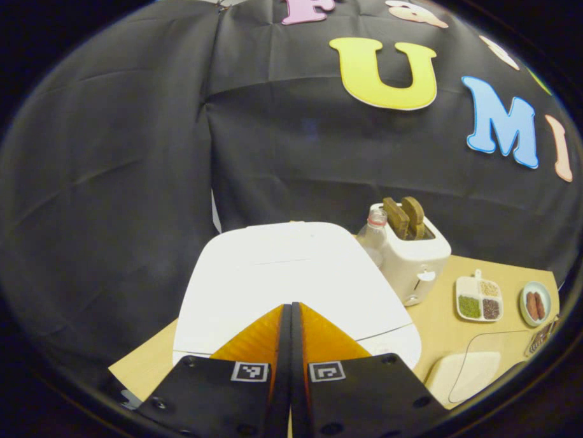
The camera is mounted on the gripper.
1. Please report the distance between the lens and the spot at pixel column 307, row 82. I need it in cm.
54.5 cm
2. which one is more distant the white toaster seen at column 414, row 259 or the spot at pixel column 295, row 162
The spot at pixel column 295, row 162
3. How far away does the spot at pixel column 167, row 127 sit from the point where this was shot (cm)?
57.2 cm
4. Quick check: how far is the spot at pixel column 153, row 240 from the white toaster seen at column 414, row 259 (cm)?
78.0 cm
